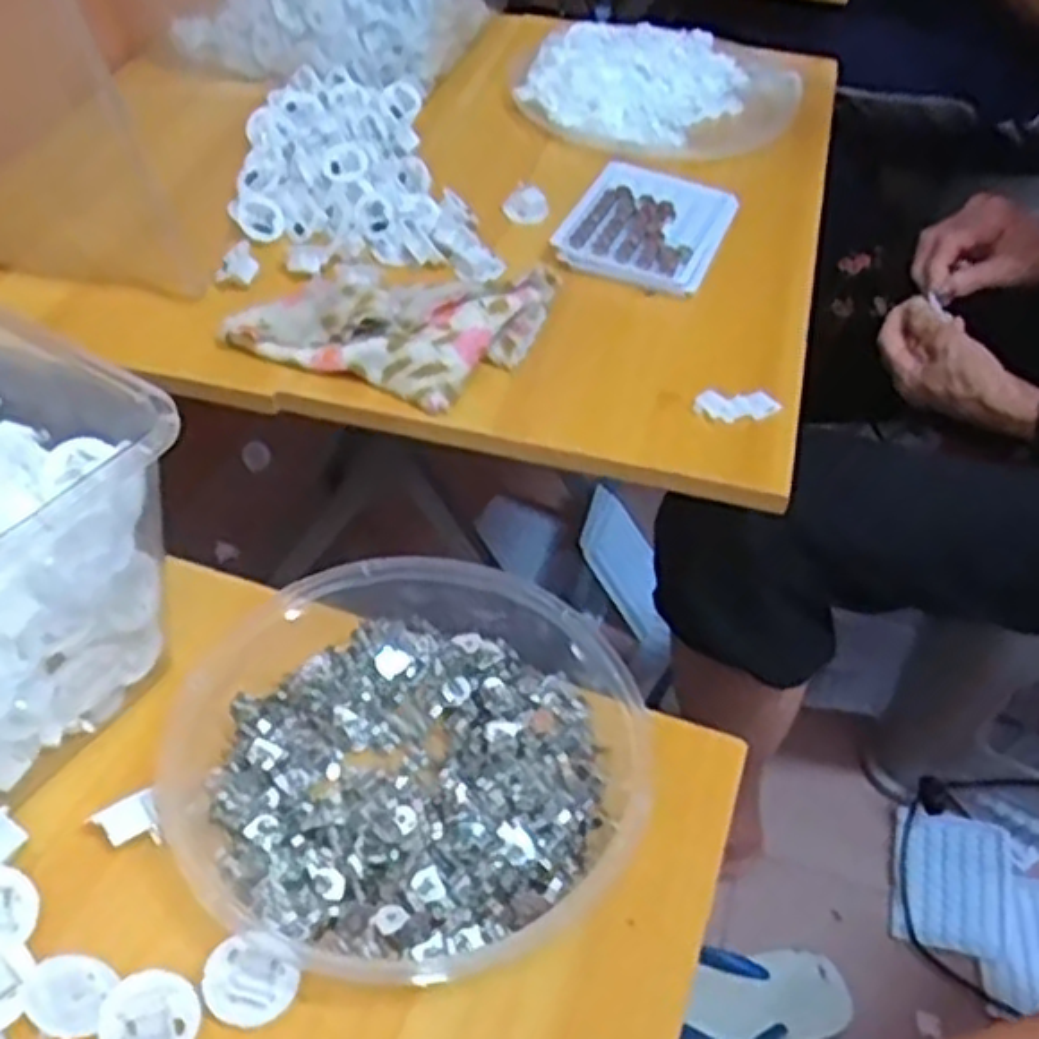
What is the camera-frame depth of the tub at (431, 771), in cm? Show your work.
Edges: (156, 774), (651, 774)
Physical size across the line of sight ≈ 20.3 cm
Size in the image = 651 − 156 = 495 px
Focal length ≈ 1070 px
Depth = focal length × physical size / size in the image = 1070 × 20.3 / 495 = 43.9 cm
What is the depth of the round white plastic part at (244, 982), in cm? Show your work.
Edges: (200, 984), (300, 984)
Physical size across the line of sight ≈ 3.6 cm
Size in the image = 300 − 200 = 100 px
Depth = focal length × physical size / size in the image = 1070 × 3.6 / 100 = 38.5 cm
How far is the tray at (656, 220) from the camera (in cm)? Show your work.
Edges: (568, 213), (716, 254)
Physical size across the line of sight ≈ 10.9 cm
Size in the image = √((716 − 568)² + (254 − 213)²) = 154 px
Depth = focal length × physical size / size in the image = 1070 × 10.9 / 154 = 75.7 cm
